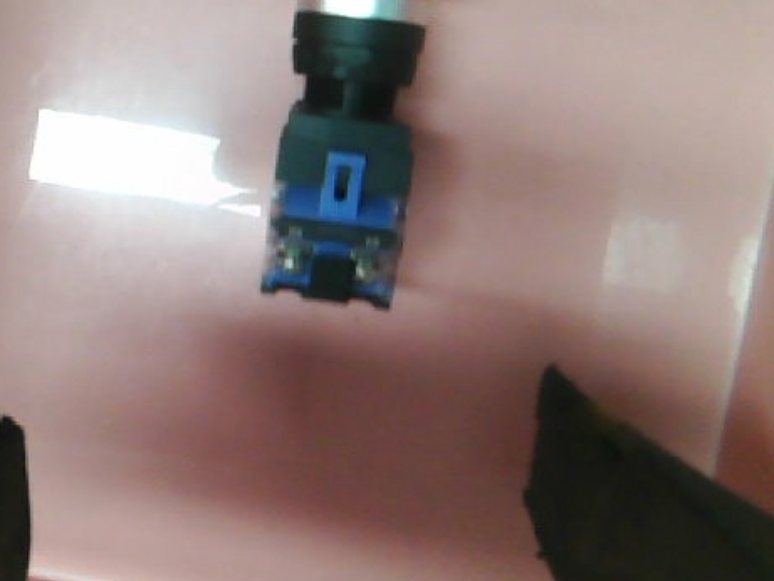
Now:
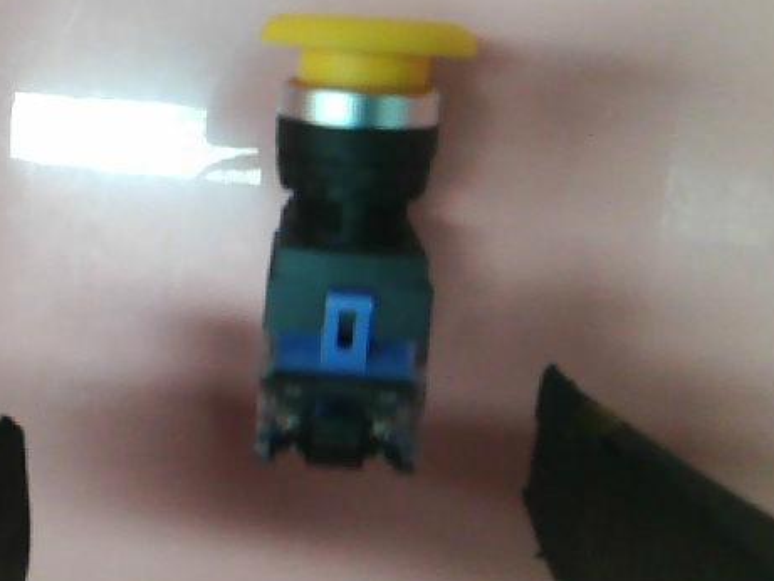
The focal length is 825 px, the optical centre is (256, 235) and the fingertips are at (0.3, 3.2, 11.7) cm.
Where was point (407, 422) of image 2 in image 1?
[387, 272]
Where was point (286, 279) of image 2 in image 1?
[295, 139]
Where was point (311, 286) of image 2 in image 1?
[315, 146]
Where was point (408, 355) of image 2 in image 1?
[392, 209]
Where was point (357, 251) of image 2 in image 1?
[354, 119]
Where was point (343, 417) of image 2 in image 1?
[334, 258]
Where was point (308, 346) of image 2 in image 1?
[309, 198]
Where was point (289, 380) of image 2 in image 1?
[293, 223]
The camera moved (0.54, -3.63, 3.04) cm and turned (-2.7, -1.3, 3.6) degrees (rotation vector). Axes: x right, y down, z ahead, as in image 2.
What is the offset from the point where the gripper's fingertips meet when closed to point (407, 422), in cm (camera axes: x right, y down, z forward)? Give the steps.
Match in image 1: (387, 272)
Lens distortion: small
Without the rotation = (387, 272) rotated by (2.7, 1.3, -3.6) degrees = (407, 224)
Shift in y = 224 - 422 = -198 px
Pixels from centre = 224 - 235 = -11 px
Depth = (focal length · move down - pixels from centre · move ahead) / shift = (825 · (-3.63) - (-11) · 3.04) / (-198) = (-2994.75 - (-33.44)) / (-198) = -2961.31 / (-198) = 15.0 cm
Right of the camera = (x - centre x) · depth / focal length = (407 - 256) · 15.0 / 825 = 2.7 cm
Down from the camera = (y - centre y) · depth / focal length = (422 - 235) · 15.0 / 825 = 3.4 cm
From the fingertips = (right, down, depth) - fingertips = (2.7, 3.4, 15.0) - (0.3, 3.2, 11.7) = (2.4, 0.2, 3.3) cm
If I closed now, would that point be between the fingertips? no
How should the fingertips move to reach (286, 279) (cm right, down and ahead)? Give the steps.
Match in image 1: (295, 139)
Lens distortion: small
Without the rotation = (295, 139) rotated by (2.7, 1.3, -3.6) degrees = (307, 96)
Shift in y = 96 - 279 = -183 px
Pixels from centre = 96 - 235 = -139 px
Depth = (focal length · move down - pixels from centre · move ahead) / shift = (825 · (-3.63) - (-139) · 3.04) / (-183) = (-2994.75 - (-422.56)) / (-183) = -2572.19 / (-183) = 14.1 cm
Right of the camera = (x - centre x) · depth / focal length = (286 - 256) · 14.1 / 825 = 0.5 cm
Down from the camera = (y - centre y) · depth / focal length = (279 - 235) · 14.1 / 825 = 0.8 cm
From the fingertips = (right, down, depth) - fingertips = (0.5, 0.8, 14.1) - (0.3, 3.2, 11.7) = (0.2, -2.4, 2.4) cm
If I closed now, would that point be between the fingertips? no
